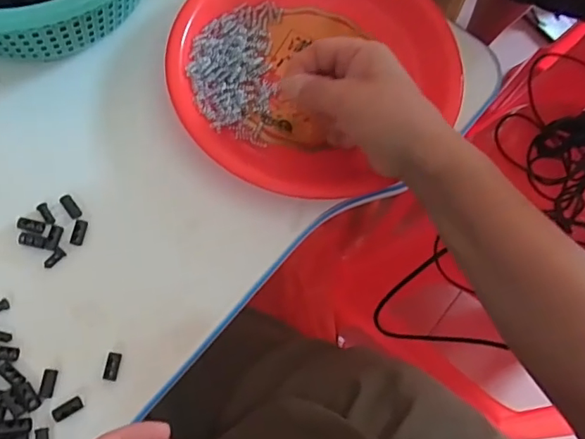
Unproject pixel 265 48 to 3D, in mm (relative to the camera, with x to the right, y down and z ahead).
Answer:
(-24, -146, 447)

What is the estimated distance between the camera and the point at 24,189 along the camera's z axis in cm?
38.2

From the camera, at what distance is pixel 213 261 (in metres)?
0.39

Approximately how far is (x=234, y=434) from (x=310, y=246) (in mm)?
466

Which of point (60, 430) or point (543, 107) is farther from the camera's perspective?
point (543, 107)

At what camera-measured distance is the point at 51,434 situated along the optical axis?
33.5 cm

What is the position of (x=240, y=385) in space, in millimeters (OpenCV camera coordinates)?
(-46, 144, 465)

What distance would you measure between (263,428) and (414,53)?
1.102 feet

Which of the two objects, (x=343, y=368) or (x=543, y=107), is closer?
(x=343, y=368)

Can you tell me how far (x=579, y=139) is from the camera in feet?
2.27

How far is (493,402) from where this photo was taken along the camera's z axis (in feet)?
2.90

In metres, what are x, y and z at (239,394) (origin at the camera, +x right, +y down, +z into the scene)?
(-0.046, 0.149, 0.461)

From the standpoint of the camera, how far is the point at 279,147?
16.59 inches

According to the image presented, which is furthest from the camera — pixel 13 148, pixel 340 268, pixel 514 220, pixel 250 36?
pixel 340 268

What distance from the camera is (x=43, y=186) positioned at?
38.5 cm

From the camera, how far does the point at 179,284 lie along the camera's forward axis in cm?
37.9

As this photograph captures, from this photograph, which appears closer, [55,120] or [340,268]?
[55,120]

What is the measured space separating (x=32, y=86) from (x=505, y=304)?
0.39 m

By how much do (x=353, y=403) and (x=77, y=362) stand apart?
0.22 metres

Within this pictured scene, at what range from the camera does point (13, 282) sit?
1.188ft

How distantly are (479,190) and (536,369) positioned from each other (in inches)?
4.94

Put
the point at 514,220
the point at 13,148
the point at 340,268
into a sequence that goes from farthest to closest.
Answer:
the point at 340,268 > the point at 13,148 > the point at 514,220

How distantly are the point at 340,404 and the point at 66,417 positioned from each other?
0.21 meters
